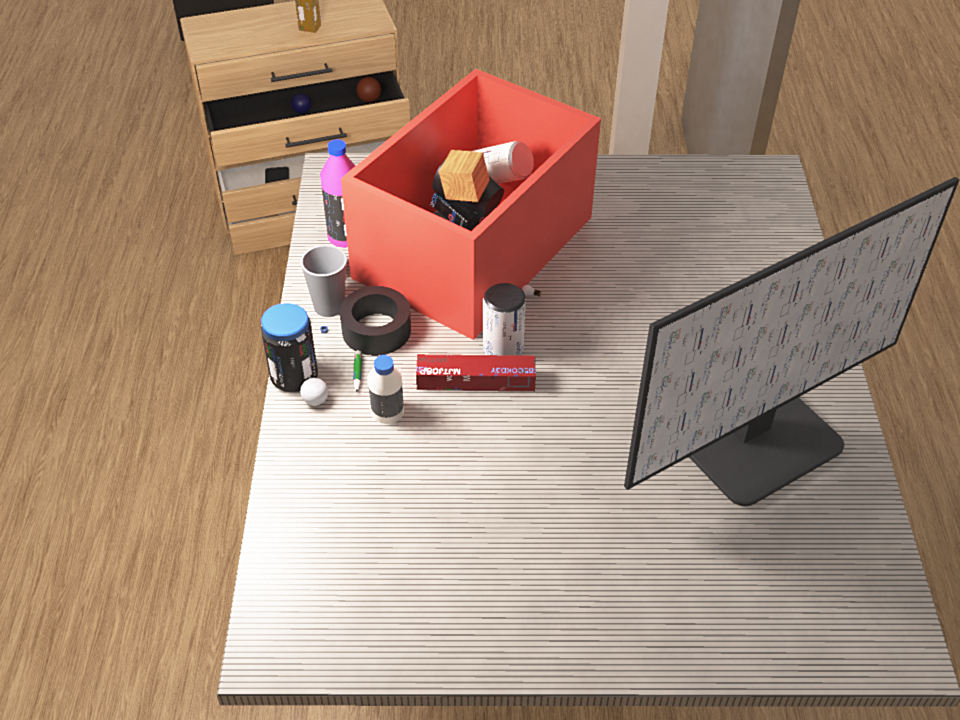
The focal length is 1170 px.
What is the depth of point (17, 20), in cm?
407.4
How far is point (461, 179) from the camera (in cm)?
192.9
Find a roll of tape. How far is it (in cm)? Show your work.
Pixel: (377, 335)
Endpoints: (340, 321), (410, 321)
Span in the image = 410 − 340 = 70 px
Physical span ≈ 11.4 cm
Distance = focal length × physical span / span in the image = 1170 × 11.4 / 70 = 190.5 cm
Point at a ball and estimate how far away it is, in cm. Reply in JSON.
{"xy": [314, 391], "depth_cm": 181.3}
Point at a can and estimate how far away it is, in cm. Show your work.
Pixel: (504, 320)
Endpoints: (503, 354), (505, 283)
Span in the image = √((505 − 503)² + (354 − 283)²) = 71 px
Physical span ≈ 11.6 cm
Distance = focal length × physical span / span in the image = 1170 × 11.6 / 71 = 191.2 cm
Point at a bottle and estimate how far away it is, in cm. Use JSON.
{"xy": [385, 391], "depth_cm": 176.3}
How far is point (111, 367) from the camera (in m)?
2.969
